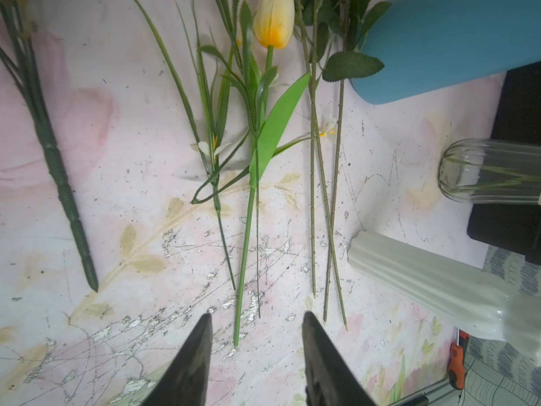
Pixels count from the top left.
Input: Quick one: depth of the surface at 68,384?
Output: Depth: 18.4 cm.
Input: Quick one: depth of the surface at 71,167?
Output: Depth: 16.0 cm.
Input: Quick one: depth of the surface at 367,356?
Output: Depth: 40.4 cm.
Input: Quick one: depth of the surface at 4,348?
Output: Depth: 15.8 cm.
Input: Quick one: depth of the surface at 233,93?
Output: Depth: 21.0 cm.
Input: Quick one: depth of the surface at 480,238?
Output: Depth: 49.6 cm.
